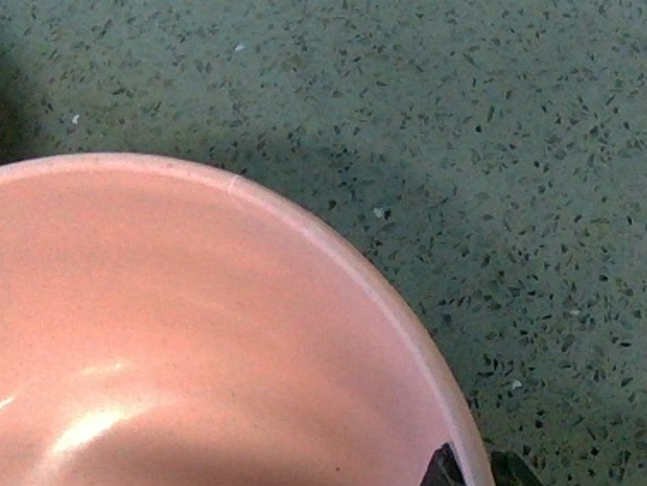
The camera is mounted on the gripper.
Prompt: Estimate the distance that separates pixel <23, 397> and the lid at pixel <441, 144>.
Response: I don't see the lid anywhere in the frame.

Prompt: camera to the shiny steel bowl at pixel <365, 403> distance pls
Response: I can't find the shiny steel bowl in this picture.

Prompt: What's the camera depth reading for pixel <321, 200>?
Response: About 17.9 cm.

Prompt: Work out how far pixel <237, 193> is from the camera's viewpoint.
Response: About 10.4 cm.

